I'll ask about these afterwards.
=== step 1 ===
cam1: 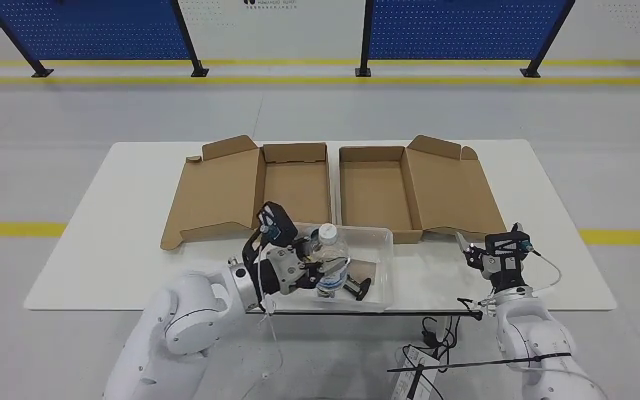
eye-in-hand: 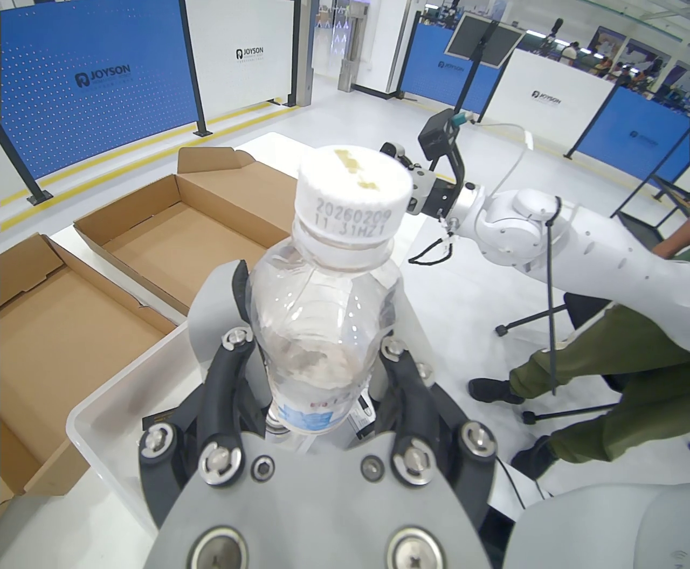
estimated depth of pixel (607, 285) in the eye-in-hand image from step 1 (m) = 0.3
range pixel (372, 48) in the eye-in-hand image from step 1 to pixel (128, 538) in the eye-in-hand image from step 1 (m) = 5.4
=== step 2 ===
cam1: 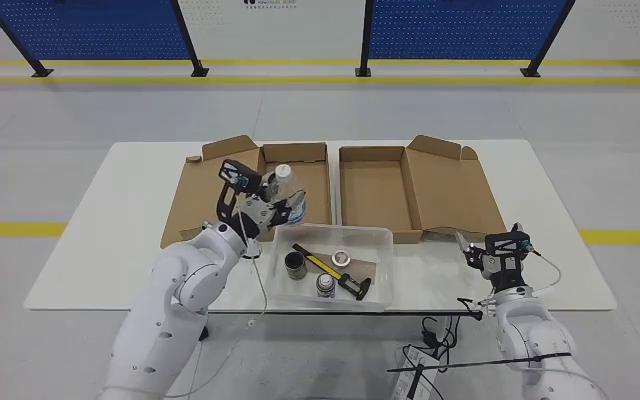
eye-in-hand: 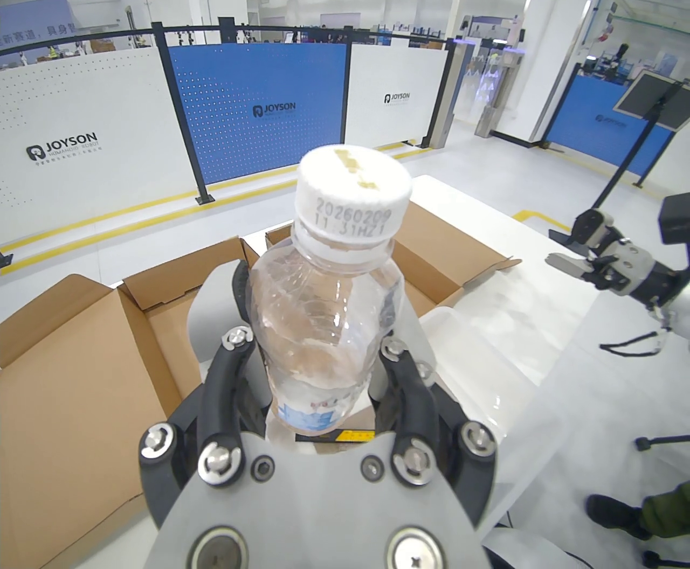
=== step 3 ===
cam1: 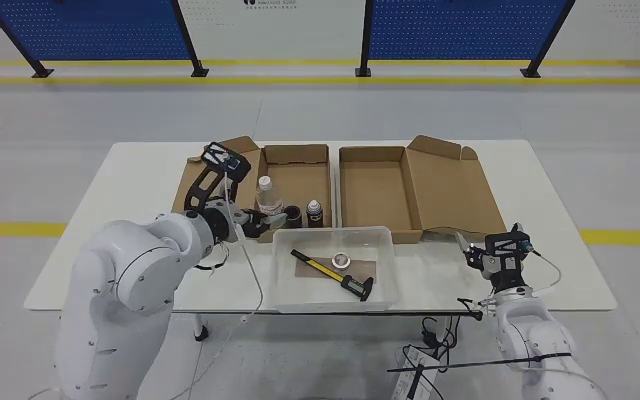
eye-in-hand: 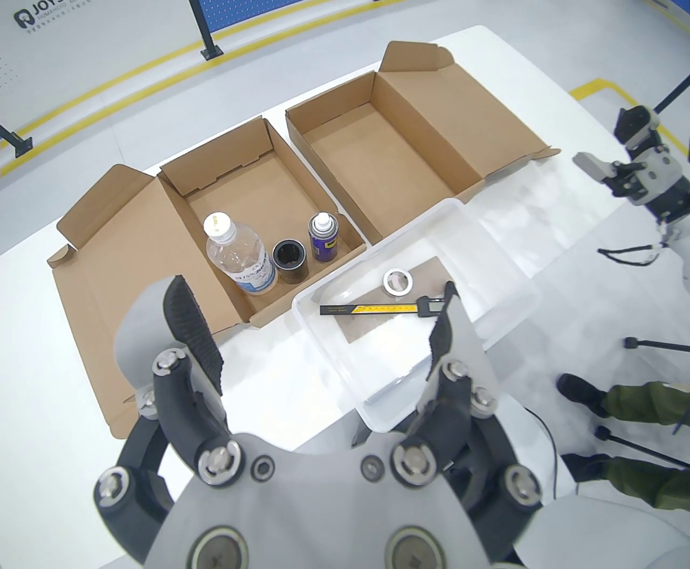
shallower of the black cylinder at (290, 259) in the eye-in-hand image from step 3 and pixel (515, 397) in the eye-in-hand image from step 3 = black cylinder at (290, 259) in the eye-in-hand image from step 3
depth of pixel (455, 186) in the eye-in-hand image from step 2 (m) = 2.8
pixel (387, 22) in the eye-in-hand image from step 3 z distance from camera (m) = 1.9
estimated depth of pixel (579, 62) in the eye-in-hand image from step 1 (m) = 3.1
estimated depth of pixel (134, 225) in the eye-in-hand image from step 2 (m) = 1.9
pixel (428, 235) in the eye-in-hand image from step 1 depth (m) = 1.9
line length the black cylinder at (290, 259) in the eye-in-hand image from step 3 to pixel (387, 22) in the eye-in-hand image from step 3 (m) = 2.7
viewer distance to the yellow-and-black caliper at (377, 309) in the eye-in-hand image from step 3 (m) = 0.4
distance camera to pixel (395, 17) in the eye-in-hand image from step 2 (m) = 2.9
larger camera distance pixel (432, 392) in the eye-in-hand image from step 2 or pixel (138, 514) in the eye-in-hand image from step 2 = pixel (138, 514) in the eye-in-hand image from step 2
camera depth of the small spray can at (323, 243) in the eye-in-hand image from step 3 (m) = 0.4
